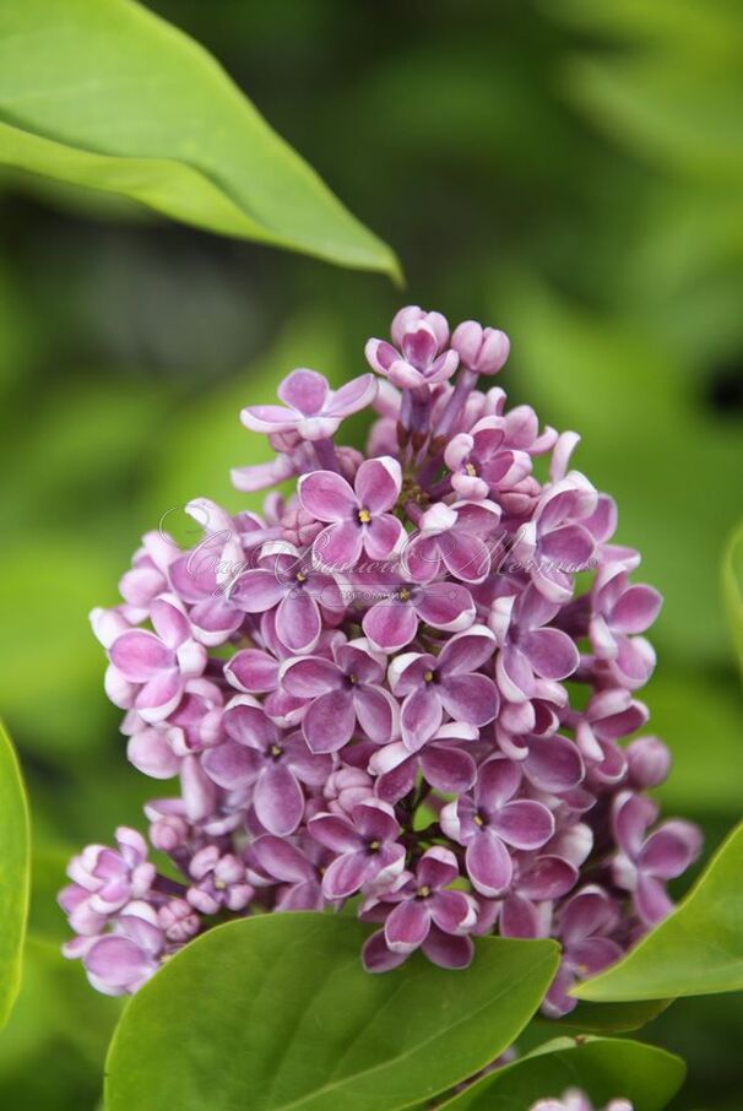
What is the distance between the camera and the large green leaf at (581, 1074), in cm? 35.5 centimetres from the camera.
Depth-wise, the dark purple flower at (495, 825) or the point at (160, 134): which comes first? The dark purple flower at (495, 825).
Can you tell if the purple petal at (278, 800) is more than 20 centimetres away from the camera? Yes.
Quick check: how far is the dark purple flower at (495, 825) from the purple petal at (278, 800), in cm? Around 3.4 centimetres.
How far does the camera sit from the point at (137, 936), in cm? Somewhere near 37.0 centimetres.
